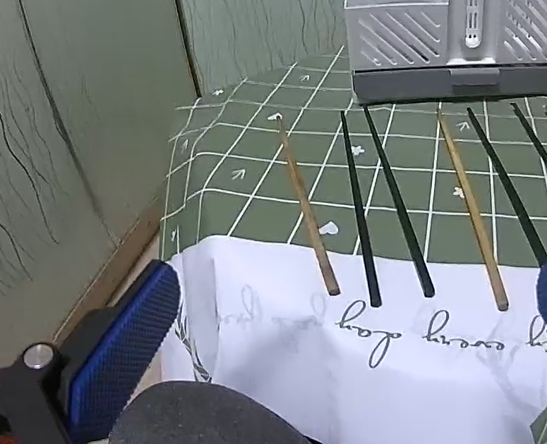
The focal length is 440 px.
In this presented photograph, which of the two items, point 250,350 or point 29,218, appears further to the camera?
point 29,218

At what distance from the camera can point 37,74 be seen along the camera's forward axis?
640mm

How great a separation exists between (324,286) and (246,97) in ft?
0.963

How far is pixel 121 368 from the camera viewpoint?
0.088 m

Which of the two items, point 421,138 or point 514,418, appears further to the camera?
point 421,138

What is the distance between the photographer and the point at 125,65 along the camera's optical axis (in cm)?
84.6

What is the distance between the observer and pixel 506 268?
25.9cm

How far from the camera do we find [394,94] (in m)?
0.429

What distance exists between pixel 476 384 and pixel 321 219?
17.0cm

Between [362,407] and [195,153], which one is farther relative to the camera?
[195,153]

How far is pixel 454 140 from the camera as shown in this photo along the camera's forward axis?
0.370m

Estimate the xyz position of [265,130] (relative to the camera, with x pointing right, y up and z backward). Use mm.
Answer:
(-9, 92, -438)

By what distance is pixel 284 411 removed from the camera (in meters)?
0.268

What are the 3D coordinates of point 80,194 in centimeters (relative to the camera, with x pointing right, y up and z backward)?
(-37.8, 3.9, -79.0)

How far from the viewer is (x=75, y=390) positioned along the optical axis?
7.3 centimetres

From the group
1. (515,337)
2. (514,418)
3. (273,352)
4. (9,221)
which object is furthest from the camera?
(9,221)

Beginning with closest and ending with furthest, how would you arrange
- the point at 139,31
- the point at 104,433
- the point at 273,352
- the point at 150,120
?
the point at 104,433 → the point at 273,352 → the point at 139,31 → the point at 150,120

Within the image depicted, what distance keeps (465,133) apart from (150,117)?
0.768 m

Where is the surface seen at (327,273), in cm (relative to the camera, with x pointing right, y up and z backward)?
(3.5, -3.4, -28.8)

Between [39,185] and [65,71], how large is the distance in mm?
206

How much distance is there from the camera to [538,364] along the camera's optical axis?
0.204m

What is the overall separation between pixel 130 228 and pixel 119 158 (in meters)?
0.161

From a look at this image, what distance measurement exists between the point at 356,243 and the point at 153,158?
2.592ft
